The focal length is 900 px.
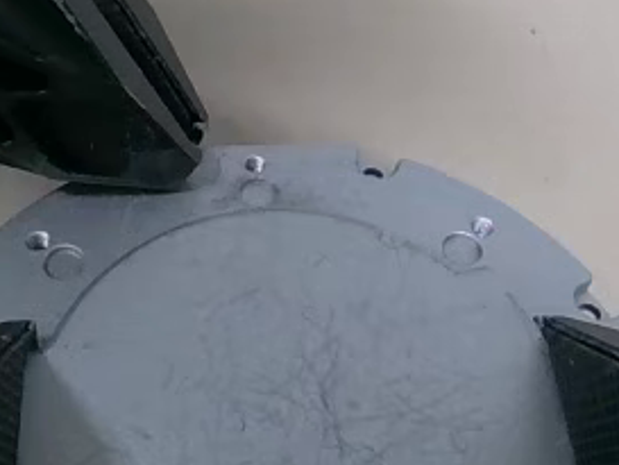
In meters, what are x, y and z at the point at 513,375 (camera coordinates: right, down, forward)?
(0.022, 0.015, 0.100)

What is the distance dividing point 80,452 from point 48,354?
0.012m

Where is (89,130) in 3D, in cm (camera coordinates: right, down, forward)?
(-2.6, -1.2, 10.3)

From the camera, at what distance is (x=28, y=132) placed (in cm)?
10.3

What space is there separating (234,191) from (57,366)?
1.27 inches

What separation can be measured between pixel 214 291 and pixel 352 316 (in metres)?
0.016

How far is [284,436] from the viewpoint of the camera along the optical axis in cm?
9.2

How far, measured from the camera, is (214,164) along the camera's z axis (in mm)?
116

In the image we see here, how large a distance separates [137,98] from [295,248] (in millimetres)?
25

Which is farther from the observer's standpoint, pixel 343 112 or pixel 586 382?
pixel 343 112

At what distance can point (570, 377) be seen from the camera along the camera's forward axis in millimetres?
97

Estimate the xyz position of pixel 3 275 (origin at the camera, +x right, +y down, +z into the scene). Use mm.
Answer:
(-35, 5, 102)

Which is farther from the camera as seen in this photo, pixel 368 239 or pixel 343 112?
pixel 343 112

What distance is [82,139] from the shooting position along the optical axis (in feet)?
0.342

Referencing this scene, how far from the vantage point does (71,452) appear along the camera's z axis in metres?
0.088

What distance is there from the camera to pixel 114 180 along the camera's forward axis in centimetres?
10.9

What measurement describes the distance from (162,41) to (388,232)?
0.038 metres

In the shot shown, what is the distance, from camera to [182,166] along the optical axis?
4.32 inches

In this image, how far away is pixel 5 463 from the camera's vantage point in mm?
83
